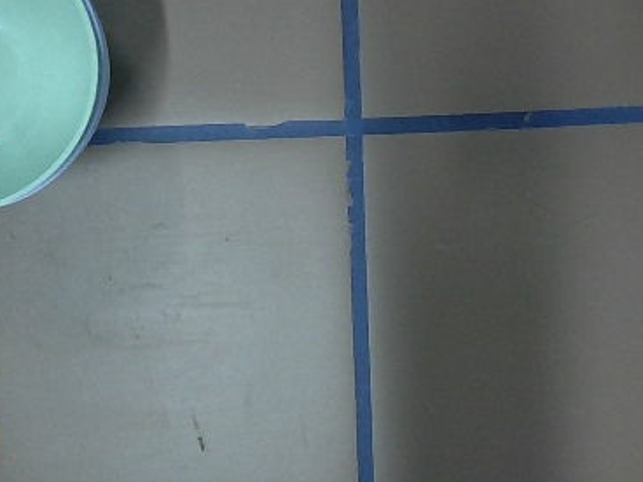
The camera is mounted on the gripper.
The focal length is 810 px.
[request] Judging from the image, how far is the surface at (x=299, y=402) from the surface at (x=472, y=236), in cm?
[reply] Somewhere around 14.7 cm.
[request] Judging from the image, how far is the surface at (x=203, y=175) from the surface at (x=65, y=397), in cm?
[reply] Somewhere around 16.5 cm.
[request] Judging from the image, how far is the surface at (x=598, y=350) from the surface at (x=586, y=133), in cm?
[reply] Somewhere around 13.1 cm.
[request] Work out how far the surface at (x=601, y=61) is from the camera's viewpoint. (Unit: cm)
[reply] Estimated at 46.2 cm.
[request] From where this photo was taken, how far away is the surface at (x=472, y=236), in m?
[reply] Roughly 0.482 m.
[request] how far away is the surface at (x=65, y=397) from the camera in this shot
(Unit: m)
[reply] About 0.507 m from the camera.
